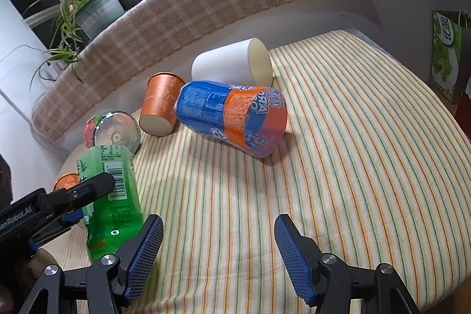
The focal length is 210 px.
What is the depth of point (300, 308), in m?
0.111
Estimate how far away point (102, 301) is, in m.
0.048
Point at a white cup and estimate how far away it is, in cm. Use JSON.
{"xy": [243, 63], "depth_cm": 21.9}
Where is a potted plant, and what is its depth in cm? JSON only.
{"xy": [89, 7], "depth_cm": 35.1}
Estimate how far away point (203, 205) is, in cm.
20.3
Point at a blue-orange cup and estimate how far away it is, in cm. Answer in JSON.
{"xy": [248, 118], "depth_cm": 16.3}
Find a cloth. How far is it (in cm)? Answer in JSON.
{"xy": [374, 171], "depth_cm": 13.9}
